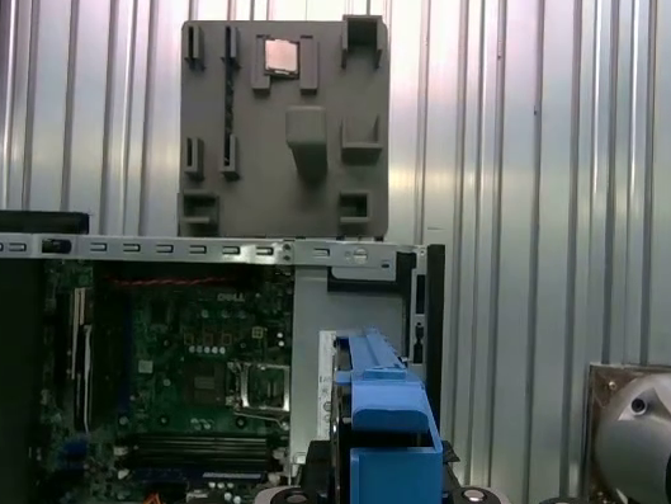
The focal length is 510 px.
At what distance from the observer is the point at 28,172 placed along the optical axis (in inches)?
20.26

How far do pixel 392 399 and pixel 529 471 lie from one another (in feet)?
1.511

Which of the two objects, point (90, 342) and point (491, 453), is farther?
point (491, 453)

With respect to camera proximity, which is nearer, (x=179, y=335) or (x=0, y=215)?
(x=0, y=215)

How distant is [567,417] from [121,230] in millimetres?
494

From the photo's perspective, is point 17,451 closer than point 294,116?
No

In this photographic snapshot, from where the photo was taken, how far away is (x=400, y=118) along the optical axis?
20.50 inches

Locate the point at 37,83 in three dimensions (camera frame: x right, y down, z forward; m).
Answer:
(-0.304, -0.172, 0.520)

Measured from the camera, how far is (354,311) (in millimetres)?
349

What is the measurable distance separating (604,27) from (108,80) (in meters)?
0.519

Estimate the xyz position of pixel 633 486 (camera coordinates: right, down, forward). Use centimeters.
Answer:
(27.7, 21.8, 45.0)

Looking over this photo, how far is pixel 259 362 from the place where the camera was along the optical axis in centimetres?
48.3

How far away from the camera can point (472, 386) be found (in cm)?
50.7

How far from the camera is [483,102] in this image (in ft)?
1.714

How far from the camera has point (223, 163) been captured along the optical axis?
489mm

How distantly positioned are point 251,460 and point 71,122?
383mm

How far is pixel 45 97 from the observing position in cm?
51.9

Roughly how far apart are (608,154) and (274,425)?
438 millimetres

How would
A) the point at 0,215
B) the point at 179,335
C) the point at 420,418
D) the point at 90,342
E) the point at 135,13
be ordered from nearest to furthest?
1. the point at 420,418
2. the point at 0,215
3. the point at 90,342
4. the point at 179,335
5. the point at 135,13

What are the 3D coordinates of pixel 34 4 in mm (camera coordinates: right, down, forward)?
(-310, -255, 527)

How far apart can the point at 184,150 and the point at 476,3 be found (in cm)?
33.7

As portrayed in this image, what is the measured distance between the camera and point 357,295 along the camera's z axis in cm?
34.9

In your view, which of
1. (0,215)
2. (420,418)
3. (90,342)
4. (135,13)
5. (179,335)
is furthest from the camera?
(135,13)
